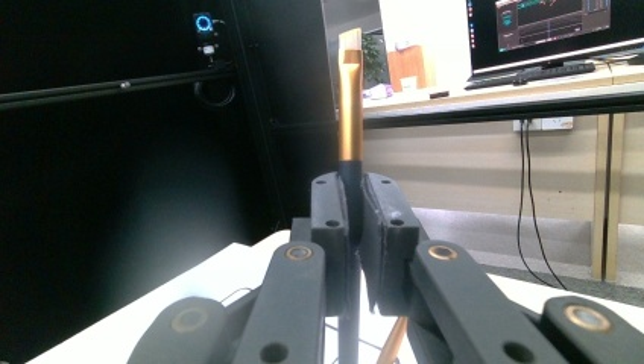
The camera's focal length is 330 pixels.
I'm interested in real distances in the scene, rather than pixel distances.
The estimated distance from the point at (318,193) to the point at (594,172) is 1385 mm.
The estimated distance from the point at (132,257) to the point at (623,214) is 1705 mm.
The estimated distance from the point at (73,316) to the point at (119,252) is 222 mm.
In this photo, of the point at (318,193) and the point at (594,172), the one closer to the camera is the point at (318,193).
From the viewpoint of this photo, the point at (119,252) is 1124 mm away.
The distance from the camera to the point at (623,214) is 1120 mm.
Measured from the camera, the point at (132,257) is 1158 mm away.
